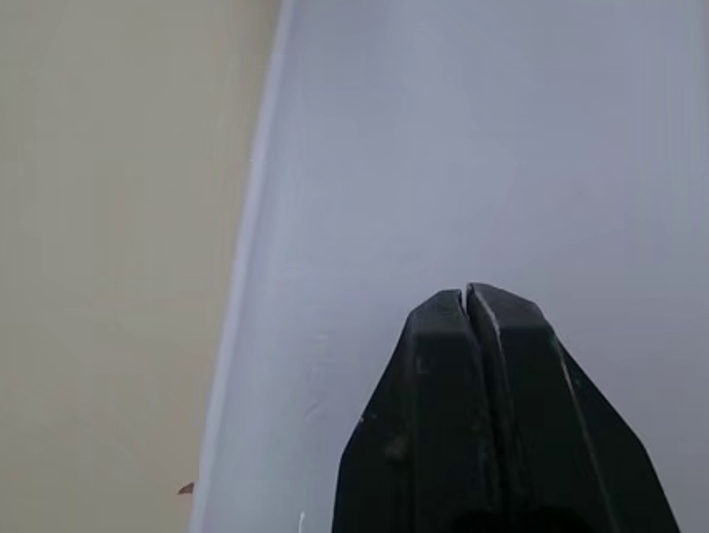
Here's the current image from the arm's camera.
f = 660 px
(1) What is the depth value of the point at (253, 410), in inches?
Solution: around 4.0 inches
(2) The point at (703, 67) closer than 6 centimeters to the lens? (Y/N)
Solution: N
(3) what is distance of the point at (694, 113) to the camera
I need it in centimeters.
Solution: around 12.3 centimeters
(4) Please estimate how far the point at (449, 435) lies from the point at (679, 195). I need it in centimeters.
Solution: around 7.6 centimeters
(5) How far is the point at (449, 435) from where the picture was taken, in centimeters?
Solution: around 6.4 centimeters
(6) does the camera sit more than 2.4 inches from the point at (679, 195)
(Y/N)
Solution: Y
